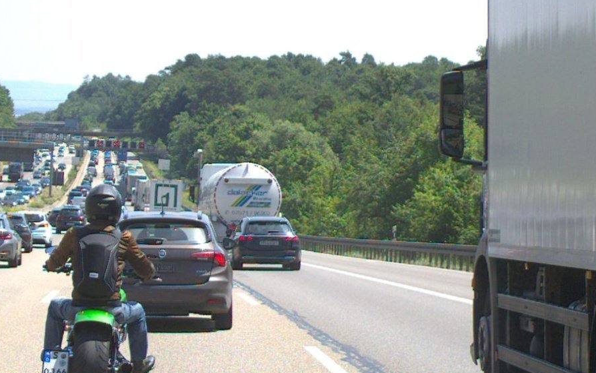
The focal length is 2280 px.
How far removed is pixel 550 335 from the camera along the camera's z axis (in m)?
16.0

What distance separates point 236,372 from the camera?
20.7 meters

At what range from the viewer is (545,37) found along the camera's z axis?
49.2 ft

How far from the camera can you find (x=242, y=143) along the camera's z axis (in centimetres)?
7941

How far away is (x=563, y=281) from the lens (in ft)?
53.8

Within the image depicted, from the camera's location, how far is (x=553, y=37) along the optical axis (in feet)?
48.4

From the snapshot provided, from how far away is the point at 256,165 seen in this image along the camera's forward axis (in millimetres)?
79300

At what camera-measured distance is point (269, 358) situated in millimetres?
22663

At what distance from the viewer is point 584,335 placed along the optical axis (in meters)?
15.3
